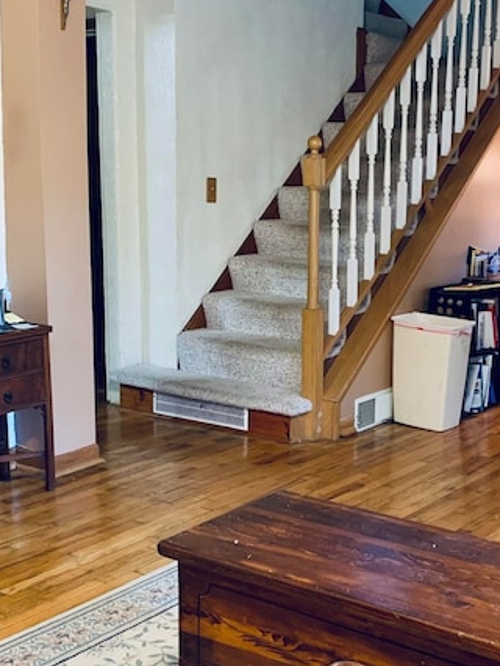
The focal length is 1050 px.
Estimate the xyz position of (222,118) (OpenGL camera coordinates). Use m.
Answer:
(-0.14, 1.16, -5.81)

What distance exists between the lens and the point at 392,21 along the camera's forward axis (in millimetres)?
7395

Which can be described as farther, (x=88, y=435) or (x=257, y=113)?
(x=257, y=113)

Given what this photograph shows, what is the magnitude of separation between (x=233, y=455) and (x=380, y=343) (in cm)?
102

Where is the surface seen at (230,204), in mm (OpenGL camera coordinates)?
(-105, 718, -5950)

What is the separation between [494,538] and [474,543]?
4.46ft

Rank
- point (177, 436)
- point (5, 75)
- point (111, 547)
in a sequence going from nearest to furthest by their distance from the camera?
1. point (111, 547)
2. point (5, 75)
3. point (177, 436)

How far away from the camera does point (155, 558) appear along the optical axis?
142 inches

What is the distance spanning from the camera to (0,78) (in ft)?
14.4

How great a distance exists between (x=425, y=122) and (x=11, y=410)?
3498mm

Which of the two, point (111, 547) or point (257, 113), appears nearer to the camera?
point (111, 547)

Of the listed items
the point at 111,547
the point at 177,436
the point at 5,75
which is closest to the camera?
the point at 111,547

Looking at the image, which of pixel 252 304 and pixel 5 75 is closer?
pixel 5 75

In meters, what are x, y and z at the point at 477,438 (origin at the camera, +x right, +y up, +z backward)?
(1.13, -0.52, -5.16)

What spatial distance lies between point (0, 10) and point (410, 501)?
255 cm

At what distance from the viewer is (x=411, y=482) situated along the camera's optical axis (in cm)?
442

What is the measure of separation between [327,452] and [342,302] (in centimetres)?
88

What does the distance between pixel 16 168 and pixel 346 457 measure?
1898mm

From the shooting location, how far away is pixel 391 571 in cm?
226

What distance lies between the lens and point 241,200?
6.01 meters

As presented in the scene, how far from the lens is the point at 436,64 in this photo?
5782 millimetres

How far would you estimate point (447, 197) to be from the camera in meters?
5.89

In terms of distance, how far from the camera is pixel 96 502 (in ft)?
13.8
